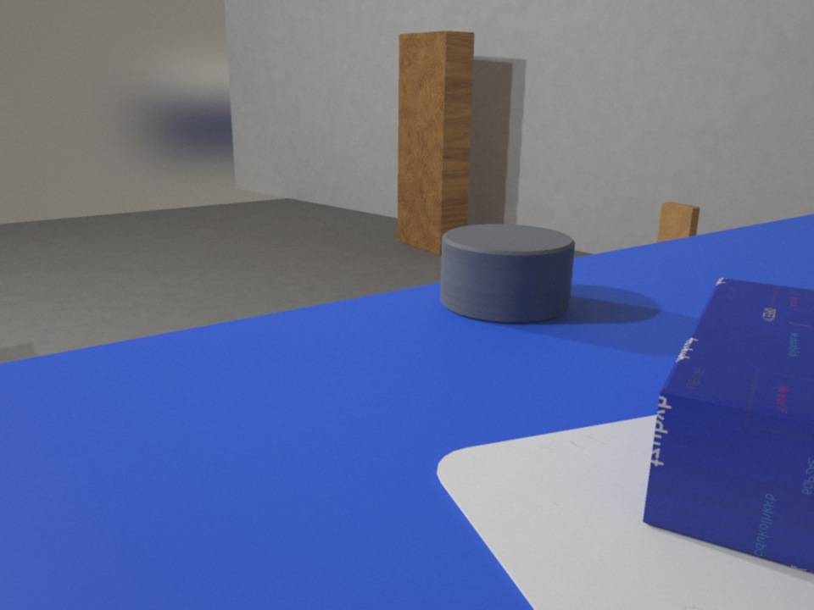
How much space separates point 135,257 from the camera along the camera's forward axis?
127.42 inches

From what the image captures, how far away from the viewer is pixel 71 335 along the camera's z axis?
7.438 feet

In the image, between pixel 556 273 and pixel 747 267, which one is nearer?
pixel 556 273

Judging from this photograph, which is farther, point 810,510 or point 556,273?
point 556,273

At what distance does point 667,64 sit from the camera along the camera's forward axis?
298.8 cm

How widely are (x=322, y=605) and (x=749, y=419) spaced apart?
0.074 meters

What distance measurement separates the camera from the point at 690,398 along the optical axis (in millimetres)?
118

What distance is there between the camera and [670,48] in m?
2.966

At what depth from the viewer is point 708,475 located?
0.120 m

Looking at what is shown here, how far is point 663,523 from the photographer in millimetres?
126

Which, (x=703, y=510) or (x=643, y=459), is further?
(x=643, y=459)

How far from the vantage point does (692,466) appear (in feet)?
0.397

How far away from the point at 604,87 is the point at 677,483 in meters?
3.340

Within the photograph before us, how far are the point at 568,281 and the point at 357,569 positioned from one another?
0.148 meters

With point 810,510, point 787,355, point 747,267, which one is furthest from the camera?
point 747,267

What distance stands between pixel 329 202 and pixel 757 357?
4.529m

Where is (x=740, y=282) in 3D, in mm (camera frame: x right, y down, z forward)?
(86, -6, 183)

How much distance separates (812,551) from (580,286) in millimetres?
169

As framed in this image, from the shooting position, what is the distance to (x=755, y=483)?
11.6 cm

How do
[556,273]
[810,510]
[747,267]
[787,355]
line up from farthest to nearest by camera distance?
[747,267] > [556,273] > [787,355] > [810,510]

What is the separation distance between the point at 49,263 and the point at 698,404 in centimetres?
339.9

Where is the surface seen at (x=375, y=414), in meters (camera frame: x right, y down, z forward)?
(-0.008, 0.026, 0.170)

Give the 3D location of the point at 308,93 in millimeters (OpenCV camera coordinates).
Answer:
(-625, -1338, 4480)
